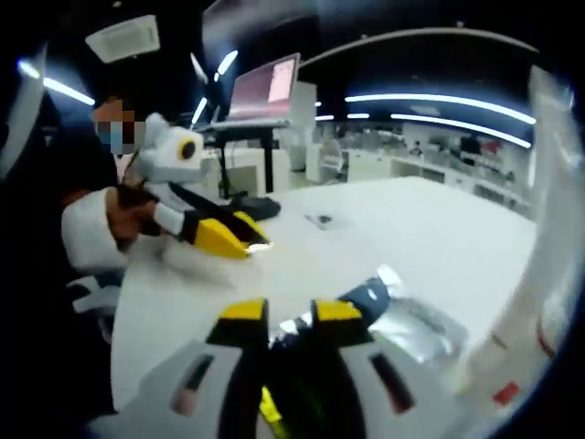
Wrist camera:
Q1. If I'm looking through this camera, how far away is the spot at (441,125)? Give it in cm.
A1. 309.6 cm

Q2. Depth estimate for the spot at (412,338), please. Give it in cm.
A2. 10.3 cm

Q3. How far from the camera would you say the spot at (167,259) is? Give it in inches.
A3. 8.1 in

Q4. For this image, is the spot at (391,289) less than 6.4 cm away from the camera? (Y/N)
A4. N

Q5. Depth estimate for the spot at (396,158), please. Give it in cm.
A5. 231.6 cm

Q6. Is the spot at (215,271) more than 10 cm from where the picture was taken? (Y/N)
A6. Y

